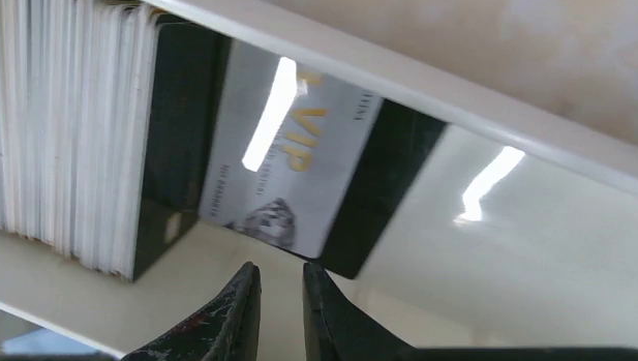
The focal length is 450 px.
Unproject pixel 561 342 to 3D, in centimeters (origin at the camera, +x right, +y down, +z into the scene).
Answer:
(10.5, 7.0, 19.3)

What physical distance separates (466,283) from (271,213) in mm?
87

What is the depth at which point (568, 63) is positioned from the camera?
6.11 inches

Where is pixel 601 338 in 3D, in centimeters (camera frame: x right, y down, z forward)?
(11.9, 6.7, 19.0)

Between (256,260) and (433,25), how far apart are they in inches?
4.36

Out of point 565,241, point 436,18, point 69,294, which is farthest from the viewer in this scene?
point 565,241

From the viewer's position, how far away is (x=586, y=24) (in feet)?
0.493

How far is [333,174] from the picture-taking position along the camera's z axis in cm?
17.5

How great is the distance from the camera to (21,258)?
0.138 metres

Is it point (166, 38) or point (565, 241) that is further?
point (565, 241)

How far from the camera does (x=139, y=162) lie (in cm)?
12.7

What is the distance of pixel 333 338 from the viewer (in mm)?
82

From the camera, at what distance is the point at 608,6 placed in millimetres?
148

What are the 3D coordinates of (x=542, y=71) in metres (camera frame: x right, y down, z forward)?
(0.075, -0.036, 0.157)

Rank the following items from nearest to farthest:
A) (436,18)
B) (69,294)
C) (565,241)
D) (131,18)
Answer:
(131,18)
(69,294)
(436,18)
(565,241)

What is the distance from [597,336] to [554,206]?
6.6 centimetres

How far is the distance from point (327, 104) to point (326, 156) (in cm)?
2.0

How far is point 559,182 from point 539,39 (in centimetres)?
5.2

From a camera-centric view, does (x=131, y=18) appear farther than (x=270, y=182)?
No

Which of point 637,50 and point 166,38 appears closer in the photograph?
point 166,38

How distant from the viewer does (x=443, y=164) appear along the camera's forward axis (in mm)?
171

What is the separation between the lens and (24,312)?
0.408 ft

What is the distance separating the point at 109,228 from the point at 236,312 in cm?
6.4
